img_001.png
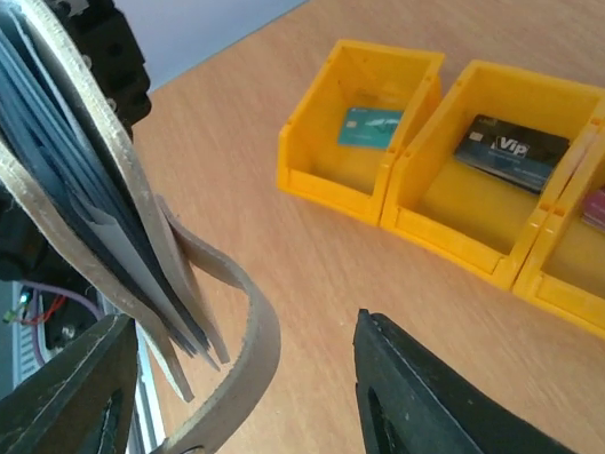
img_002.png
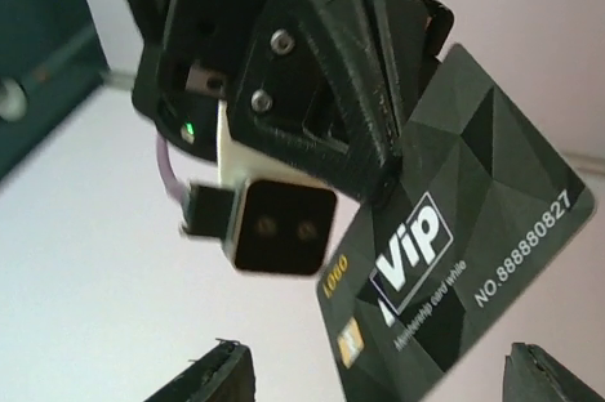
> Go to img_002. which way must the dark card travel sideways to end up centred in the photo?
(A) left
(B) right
(A) left
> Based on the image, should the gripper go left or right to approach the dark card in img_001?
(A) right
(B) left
(A) right
